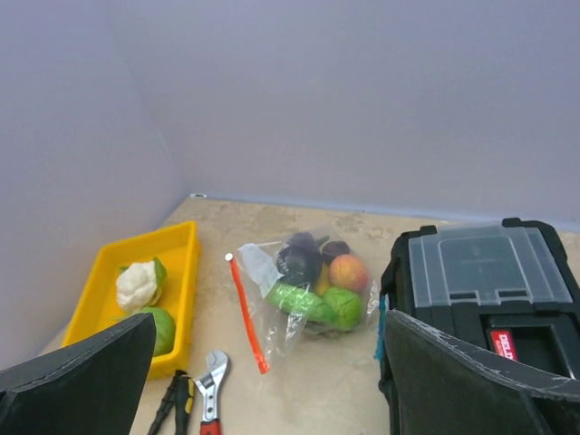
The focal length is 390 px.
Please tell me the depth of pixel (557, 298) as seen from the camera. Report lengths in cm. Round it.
38 cm

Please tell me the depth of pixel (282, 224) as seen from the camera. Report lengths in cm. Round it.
92 cm

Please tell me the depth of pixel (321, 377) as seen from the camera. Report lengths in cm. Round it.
60 cm

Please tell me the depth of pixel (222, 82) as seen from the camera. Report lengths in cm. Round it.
84 cm

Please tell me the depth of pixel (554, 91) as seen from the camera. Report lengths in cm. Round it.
59 cm

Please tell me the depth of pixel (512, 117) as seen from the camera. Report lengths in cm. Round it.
63 cm

